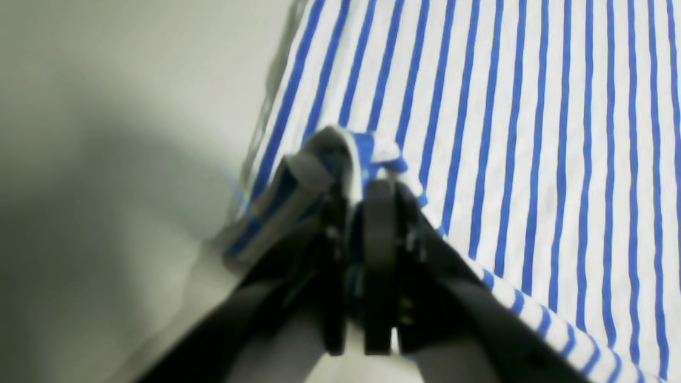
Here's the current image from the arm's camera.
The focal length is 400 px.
lens-to-T-shirt at (586, 130) distance (centimetres): 25.0
shallower of the point at (21, 195) and the point at (448, 116): point at (21, 195)
true distance the point at (21, 195) to the T-shirt at (586, 130) (centimetres): 31.0
depth at the point at (529, 255) (centimetres): 21.8
